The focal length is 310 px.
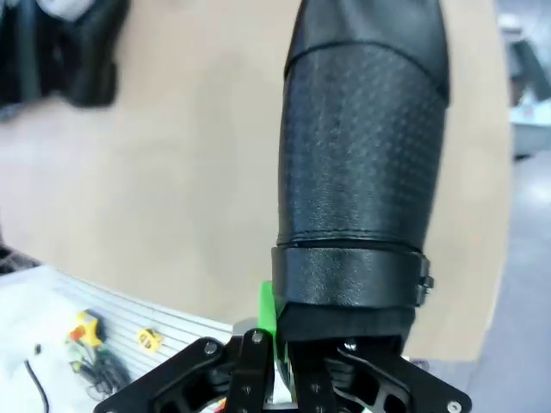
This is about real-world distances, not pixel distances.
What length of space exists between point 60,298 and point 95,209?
0.576 meters

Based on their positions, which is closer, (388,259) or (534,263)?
(388,259)

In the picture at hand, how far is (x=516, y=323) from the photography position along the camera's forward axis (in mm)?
964

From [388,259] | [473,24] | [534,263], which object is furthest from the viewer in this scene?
[534,263]

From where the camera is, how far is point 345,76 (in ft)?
0.324

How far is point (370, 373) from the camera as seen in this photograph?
0.088m

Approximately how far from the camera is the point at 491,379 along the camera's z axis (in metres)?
1.021

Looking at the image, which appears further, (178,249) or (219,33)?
(178,249)

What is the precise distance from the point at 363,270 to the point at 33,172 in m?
0.757

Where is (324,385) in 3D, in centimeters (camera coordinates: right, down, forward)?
(1.4, 5.1, 8.2)

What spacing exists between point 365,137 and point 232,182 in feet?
0.905

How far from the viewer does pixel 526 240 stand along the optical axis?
0.927 meters

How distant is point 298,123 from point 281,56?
24.9 centimetres

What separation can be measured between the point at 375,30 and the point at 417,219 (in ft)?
0.230

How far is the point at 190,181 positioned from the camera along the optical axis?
0.386 metres

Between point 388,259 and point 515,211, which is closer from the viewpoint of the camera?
point 388,259

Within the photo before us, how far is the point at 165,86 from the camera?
0.380 metres

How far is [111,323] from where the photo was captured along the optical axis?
2.399 ft

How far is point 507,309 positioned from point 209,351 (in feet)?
4.445

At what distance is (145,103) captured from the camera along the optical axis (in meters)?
0.398

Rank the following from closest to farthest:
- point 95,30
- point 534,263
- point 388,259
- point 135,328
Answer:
point 388,259, point 95,30, point 135,328, point 534,263

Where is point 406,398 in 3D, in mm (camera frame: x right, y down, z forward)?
(39, 55, 75)

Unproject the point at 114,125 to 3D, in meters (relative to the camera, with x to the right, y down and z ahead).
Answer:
(-0.251, -0.134, 0.429)
